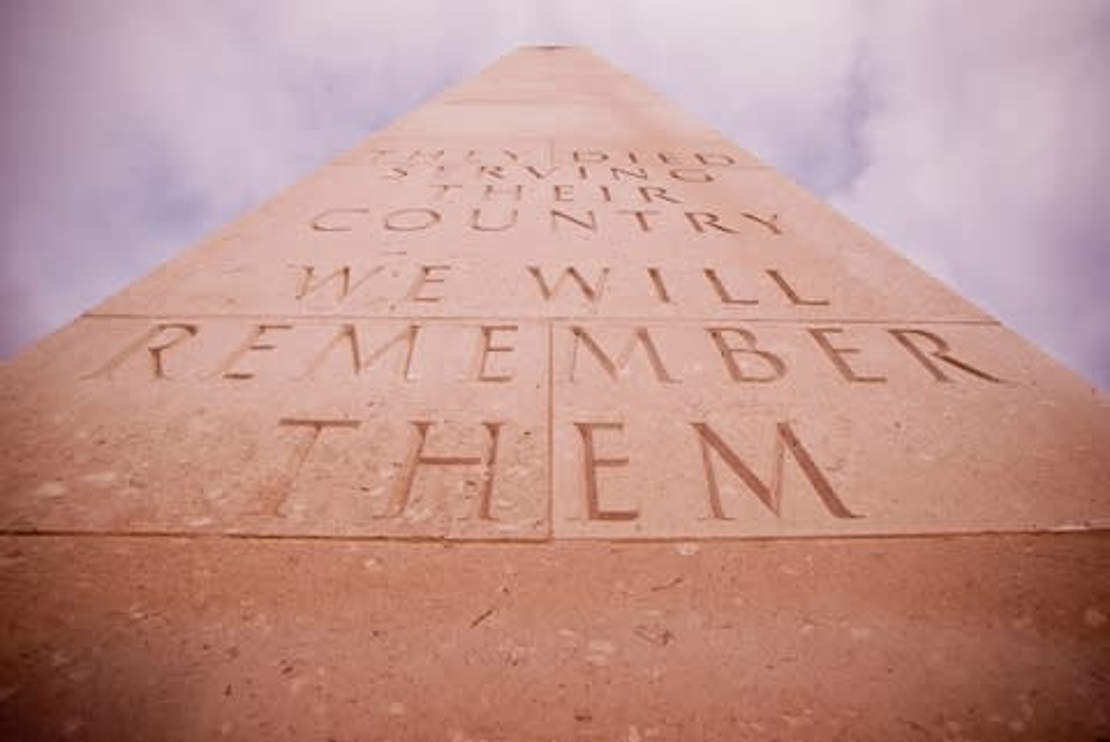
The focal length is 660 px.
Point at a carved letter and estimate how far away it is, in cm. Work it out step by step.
Position in the image: (775, 475)
Opposite edges: (701, 454), (859, 516)
Size in the image = sqrt((859 - 701)^2 + (516 - 454)^2) = 170 px
True size ≈ 14.0 cm
Distance = focal length * true size / size in the image = 660 * 14.0 / 170 = 54.4 cm
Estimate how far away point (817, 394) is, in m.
0.598
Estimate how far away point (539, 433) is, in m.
0.550
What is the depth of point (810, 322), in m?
0.686
